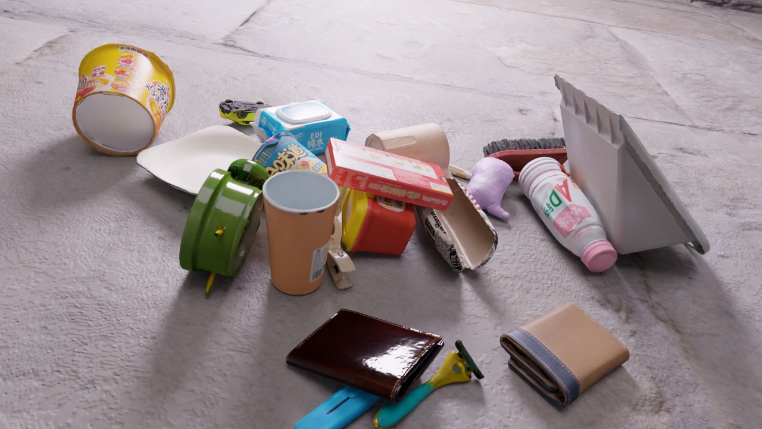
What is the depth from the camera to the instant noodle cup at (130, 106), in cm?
79.1
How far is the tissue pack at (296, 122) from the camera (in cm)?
86.5
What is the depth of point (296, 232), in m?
0.552
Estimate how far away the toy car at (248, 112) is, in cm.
92.2
